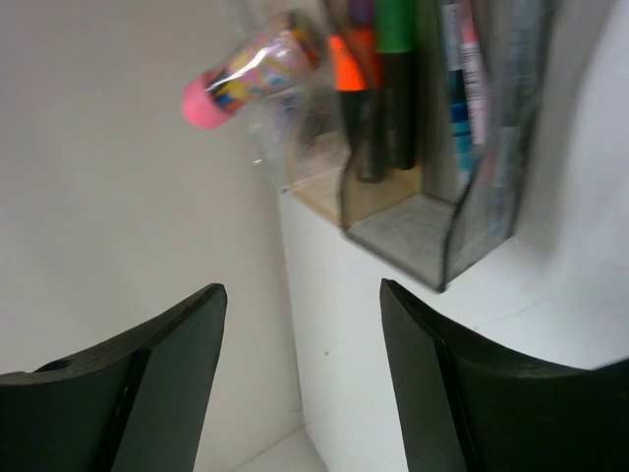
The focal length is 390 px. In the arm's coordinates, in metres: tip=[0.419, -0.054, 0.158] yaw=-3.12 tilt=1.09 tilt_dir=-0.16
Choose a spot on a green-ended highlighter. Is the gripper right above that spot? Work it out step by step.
Green-ended highlighter: pixel (396, 15)
Where the gripper would land: (460, 225)
Gap right in the picture: about -0.095 m
Gap up in the picture: about 0.068 m
Picture right, in the arm's axes = (cos(yaw), sin(yaw)) = (cos(-3.12), sin(-3.12)) = (-1.000, -0.022)
Picture up, in the arm's axes = (-sin(yaw), cos(yaw)) = (0.022, -1.000)
Move = gap right * picture right + gap up * picture up = -0.095 * (-1.000, -0.022) + 0.068 * (0.022, -1.000) = (0.096, -0.066) m
Target = tip + move = (0.419, -0.054) + (0.096, -0.066) = (0.515, -0.120) m
Distance to move = sqrt(0.096^2 + (-0.066)^2) = 0.116 m
Lined up (within 0.02 m)? 0.116 >= 0.02, so no
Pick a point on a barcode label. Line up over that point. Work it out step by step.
Barcode label: pixel (473, 73)
Where the gripper would land: (460, 225)
Gap right in the picture: about -0.043 m (measured parallel to the ground, though from here the point appears right of the landing spot)
Gap up in the picture: about 0.051 m
Picture right, in the arm's axes = (cos(yaw), sin(yaw)) = (cos(-3.12), sin(-3.12)) = (-1.000, -0.022)
Picture up, in the arm's axes = (-sin(yaw), cos(yaw)) = (0.022, -1.000)
Move = gap right * picture right + gap up * picture up = -0.043 * (-1.000, -0.022) + 0.051 * (0.022, -1.000) = (0.044, -0.050) m
Target = tip + move = (0.419, -0.054) + (0.044, -0.050) = (0.463, -0.104) m
Distance to move = sqrt(0.044^2 + (-0.050)^2) = 0.067 m
Lined up before the move (within 0.02 m)? 0.067 >= 0.02, so no
